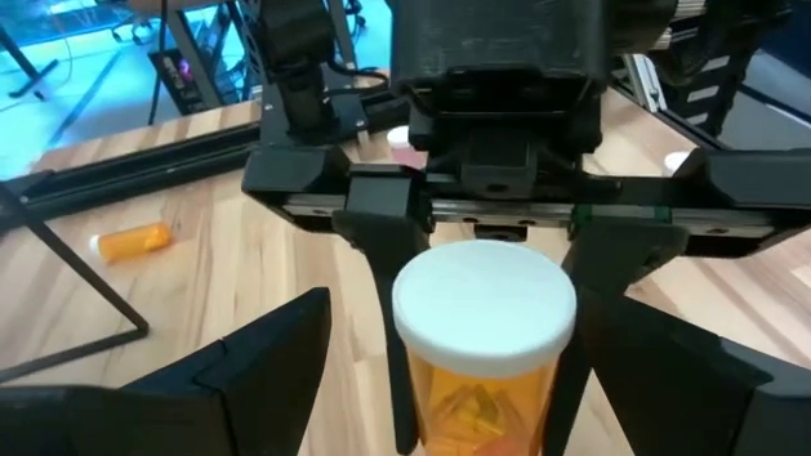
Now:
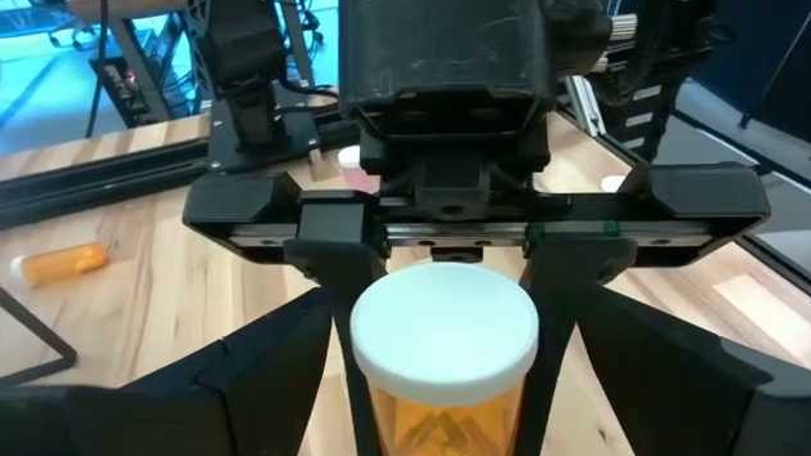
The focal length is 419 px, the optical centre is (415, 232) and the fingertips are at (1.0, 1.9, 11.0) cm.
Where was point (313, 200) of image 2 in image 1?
[362, 173]
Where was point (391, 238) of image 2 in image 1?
[435, 214]
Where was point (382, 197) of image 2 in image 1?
[428, 173]
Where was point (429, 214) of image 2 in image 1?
[474, 191]
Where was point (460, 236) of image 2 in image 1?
[505, 215]
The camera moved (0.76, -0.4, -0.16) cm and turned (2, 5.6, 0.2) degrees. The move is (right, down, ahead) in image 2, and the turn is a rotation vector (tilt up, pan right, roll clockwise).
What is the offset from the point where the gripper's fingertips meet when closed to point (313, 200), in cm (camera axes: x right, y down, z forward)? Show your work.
Match in image 1: (362, 173)
Lens distortion: small
Corrected for the turn = (362, 173) rotated by (-2, -5.6, -0.2) degrees = (320, 187)
Disparity in y = 187 - 200 = -13 px
Pixels from centre = 187 - 232 = -45 px
Depth = (focal length * move down - pixels from centre * move ahead) / disparity = (419 * (-0.4) - (-45) * (-0.16)) / (-13) = (-167.6 - 7.2) / (-13) = -174.8 / (-13) = 13.4 cm
Right of the camera = (x - centre x) * depth / focal length = (313 - 415) * 13.4 / 419 = -3.3 cm
Down from the camera = (y - centre y) * depth / focal length = (200 - 232) * 13.4 / 419 = -1.0 cm
From the fingertips = (right, down, depth) - fingertips = (-3.3, -1.0, 13.4) - (1.0, 1.9, 11.0) = (-4.3, -2.9, 2.4) cm
Between the fingers? no
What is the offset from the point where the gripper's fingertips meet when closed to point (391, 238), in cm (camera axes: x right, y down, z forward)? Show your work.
Match in image 1: (435, 214)
Lens distortion: small
Corrected for the turn = (435, 214) rotated by (-2, -5.6, -0.2) degrees = (394, 229)
Disparity in y = 229 - 238 = -9 px, too small to triangulate
Depth by eye ~ 14.7 cm
Right of the camera = (x - centre x) * depth / focal length = (391 - 415) * 14.7 / 419 = -0.8 cm
Down from the camera = (y - centre y) * depth / focal length = (238 - 232) * 14.7 / 419 = 0.2 cm
From the fingertips = (right, down, depth) - fingertips = (-0.8, 0.2, 14.7) - (1.0, 1.9, 11.0) = (-1.8, -1.7, 3.7) cm
Between the fingers? no
